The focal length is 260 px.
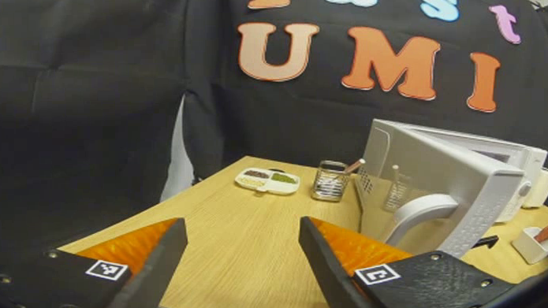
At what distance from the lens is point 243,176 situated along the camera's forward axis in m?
0.700

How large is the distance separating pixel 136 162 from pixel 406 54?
116.1cm

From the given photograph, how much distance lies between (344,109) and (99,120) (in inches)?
34.41

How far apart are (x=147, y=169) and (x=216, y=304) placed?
87.9 centimetres

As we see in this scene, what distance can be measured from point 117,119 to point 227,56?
1.823ft

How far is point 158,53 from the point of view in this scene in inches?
35.07

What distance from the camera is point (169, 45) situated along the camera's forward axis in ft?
3.074

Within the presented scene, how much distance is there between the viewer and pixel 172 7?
88.5 cm

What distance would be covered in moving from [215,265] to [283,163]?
0.661 metres

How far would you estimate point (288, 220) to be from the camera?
1.656ft

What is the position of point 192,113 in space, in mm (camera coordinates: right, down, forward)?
(-377, -213, 1112)

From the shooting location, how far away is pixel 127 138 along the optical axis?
2.739 feet

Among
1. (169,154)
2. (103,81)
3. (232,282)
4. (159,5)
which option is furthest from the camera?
(169,154)

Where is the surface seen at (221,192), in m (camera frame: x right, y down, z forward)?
(-0.123, 0.108, 0.595)

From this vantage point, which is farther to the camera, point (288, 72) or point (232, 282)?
point (288, 72)

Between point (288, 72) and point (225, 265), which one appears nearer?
point (225, 265)

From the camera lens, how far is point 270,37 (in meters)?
0.916

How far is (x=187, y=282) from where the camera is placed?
27.5cm

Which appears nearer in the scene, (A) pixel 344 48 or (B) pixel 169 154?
(A) pixel 344 48

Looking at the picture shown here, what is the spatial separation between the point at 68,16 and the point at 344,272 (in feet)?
2.940

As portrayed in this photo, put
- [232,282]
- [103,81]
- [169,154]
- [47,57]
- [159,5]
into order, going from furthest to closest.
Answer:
[169,154] > [159,5] > [103,81] > [47,57] > [232,282]

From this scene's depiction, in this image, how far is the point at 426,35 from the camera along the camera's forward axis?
752 mm

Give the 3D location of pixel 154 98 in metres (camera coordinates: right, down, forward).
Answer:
(-0.491, -0.251, 0.927)
